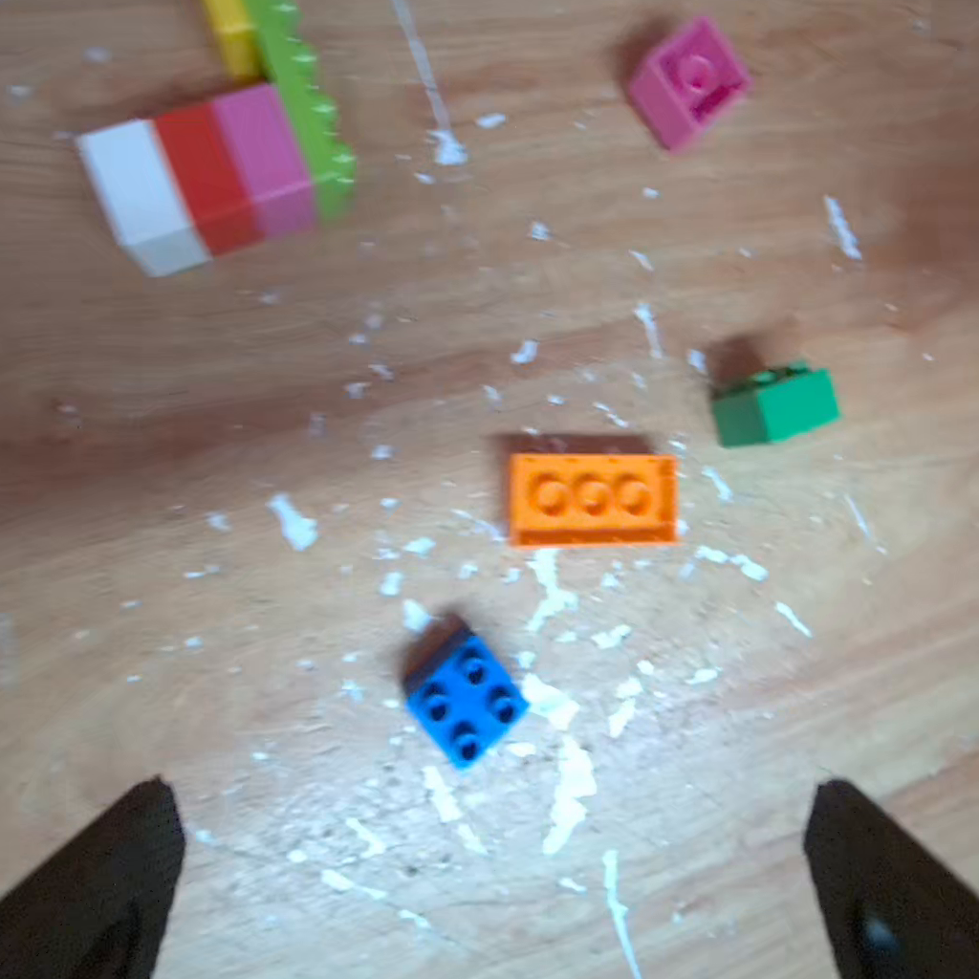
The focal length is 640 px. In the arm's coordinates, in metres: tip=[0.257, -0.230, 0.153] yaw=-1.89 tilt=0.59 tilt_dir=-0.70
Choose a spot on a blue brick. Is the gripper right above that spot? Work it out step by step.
Blue brick: pixel (465, 702)
Going straight down, the gripper lands at: (394, 632)
Error right in the picture ≈ 0.021 m
Error up in the picture ≈ -0.019 m
Picture right, in the arm's axes = (cos(yaw), sin(yaw)) = (cos(-1.89), sin(-1.89)) = (-0.314, -0.949)
Picture up, in the arm's axes = (-sin(yaw), cos(yaw)) = (0.949, -0.314)
Move = error right * picture right + error up * picture up = 0.021 * (-0.314, -0.949) + (-0.019) * (0.949, -0.314) = (-0.025, -0.014) m
Target = tip + move = (0.257, -0.230) + (-0.025, -0.014) = (0.232, -0.244) m
Distance to move = sqrt((-0.025)^2 + (-0.014)^2) = 0.029 m
Lined up (within 0.02 m)? 0.029 >= 0.02, so no
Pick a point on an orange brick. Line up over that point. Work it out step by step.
Orange brick: pixel (592, 499)
Going straight down, the gripper lands at: (394, 632)
Error right in the picture ≈ 0.071 m
Error up in the picture ≈ 0.043 m
Picture right, in the arm's axes = (cos(yaw), sin(yaw)) = (cos(-1.89), sin(-1.89)) = (-0.314, -0.949)
Picture up, in the arm's axes = (-sin(yaw), cos(yaw)) = (0.949, -0.314)
Move = error right * picture right + error up * picture up = 0.071 * (-0.314, -0.949) + 0.043 * (0.949, -0.314) = (0.019, -0.081) m
Target = tip + move = (0.257, -0.230) + (0.019, -0.081) = (0.276, -0.311) m
Distance to move = sqrt(0.019^2 + (-0.081)^2) = 0.083 m
Already lined up (within 0.02 m)? 0.083 >= 0.02, so no
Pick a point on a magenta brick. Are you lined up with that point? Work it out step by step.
Magenta brick: pixel (686, 83)
Going straight down, the gripper lands at: (394, 632)
Error right in the picture ≈ 0.105 m
Error up in the picture ≈ 0.190 m
Picture right, in the arm's axes = (cos(yaw), sin(yaw)) = (cos(-1.89), sin(-1.89)) = (-0.314, -0.949)
Picture up, in the arm's axes = (-sin(yaw), cos(yaw)) = (0.949, -0.314)
Move = error right * picture right + error up * picture up = 0.105 * (-0.314, -0.949) + 0.190 * (0.949, -0.314) = (0.147, -0.159) m
Target = tip + move = (0.257, -0.230) + (0.147, -0.159) = (0.404, -0.389) m
Distance to move = sqrt(0.147^2 + (-0.159)^2) = 0.217 m
Lined up (within 0.02 m)? 0.217 >= 0.02, so no
